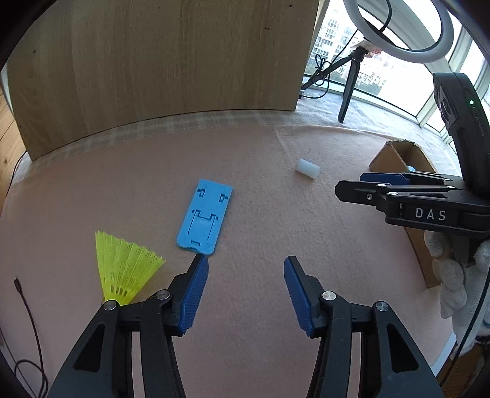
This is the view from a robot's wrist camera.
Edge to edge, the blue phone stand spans 37 millimeters.
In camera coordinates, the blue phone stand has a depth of 180 millimeters.
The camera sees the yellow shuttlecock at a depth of 113 millimeters.
